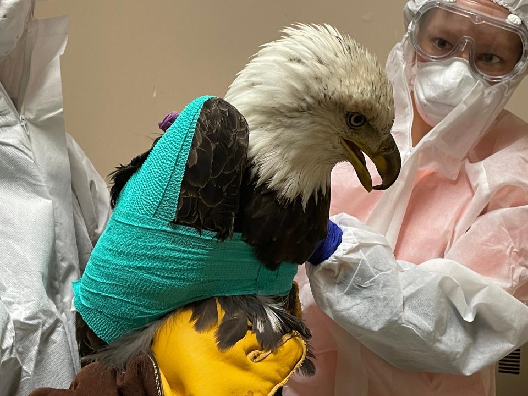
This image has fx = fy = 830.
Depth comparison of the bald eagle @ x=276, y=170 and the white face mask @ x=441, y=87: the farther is the white face mask.
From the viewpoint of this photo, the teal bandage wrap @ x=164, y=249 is 90.3 centimeters away.
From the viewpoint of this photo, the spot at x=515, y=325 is 115.9 centimeters away.
